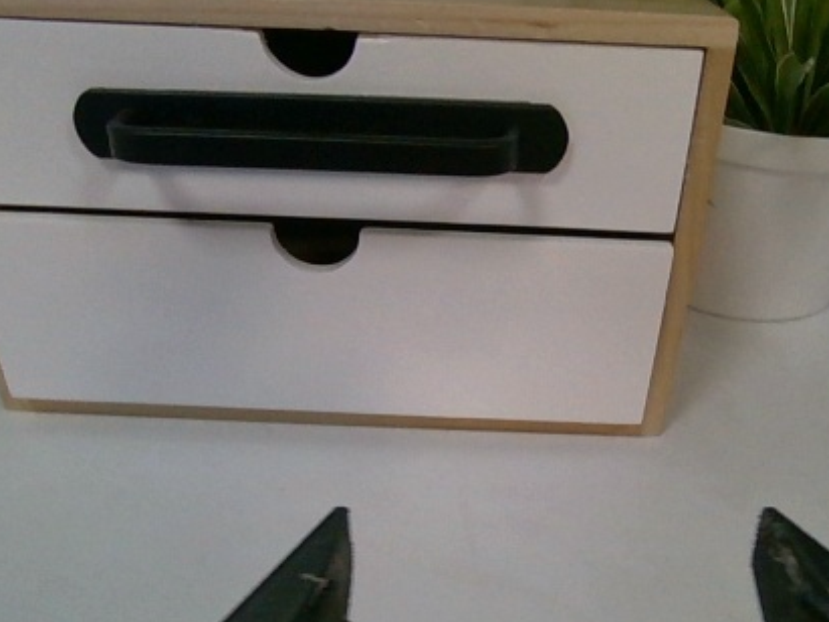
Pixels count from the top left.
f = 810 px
Sideways distance, fingertips to the drawer at column 9, row 79?
(a) 8 inches to the right
(b) 8 inches to the left
Answer: b
How far does the hand have to reach forward to get level with the drawer at column 9, row 79?
(a) 7 inches
(b) 10 inches
(c) 4 inches
Answer: b
